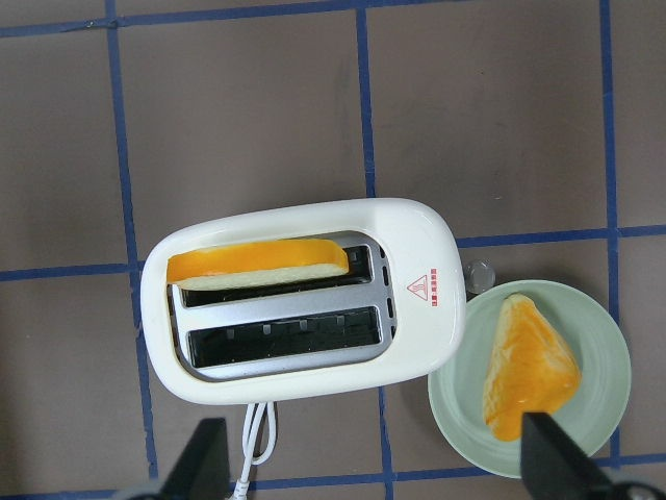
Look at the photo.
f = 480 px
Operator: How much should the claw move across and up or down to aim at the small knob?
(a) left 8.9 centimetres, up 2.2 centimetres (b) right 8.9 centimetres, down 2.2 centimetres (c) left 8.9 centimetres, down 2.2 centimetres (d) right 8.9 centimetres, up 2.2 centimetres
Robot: (d)
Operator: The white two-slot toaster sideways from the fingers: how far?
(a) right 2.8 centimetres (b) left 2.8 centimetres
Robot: (b)
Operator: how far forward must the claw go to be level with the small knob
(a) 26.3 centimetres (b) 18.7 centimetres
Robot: (b)
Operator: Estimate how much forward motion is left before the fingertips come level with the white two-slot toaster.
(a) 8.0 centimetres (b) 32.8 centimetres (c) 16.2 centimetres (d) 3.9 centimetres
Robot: (c)
